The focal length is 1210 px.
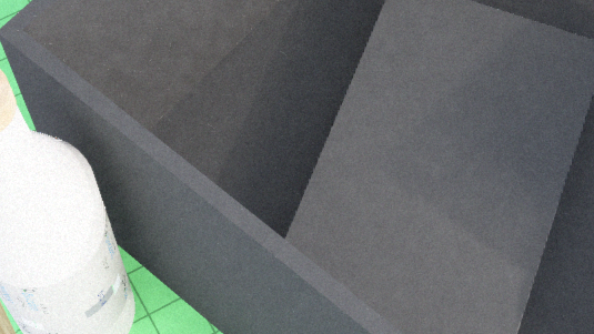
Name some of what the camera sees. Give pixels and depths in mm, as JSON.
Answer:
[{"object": "bottle", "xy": [36, 223], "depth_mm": 605}, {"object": "box", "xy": [449, 171], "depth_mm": 803}]

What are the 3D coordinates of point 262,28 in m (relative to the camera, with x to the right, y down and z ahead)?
(-0.026, -0.103, 0.897)

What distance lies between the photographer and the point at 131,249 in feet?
2.637

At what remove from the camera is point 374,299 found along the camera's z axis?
764 millimetres

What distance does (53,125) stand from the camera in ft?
2.310

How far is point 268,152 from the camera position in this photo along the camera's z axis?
0.853 m

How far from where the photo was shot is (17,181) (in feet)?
1.918

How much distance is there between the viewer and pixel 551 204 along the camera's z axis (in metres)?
0.794

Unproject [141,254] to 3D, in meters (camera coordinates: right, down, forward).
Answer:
(-0.102, 0.058, 0.795)

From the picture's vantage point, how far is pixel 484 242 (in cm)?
78.2

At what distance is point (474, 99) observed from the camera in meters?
0.827
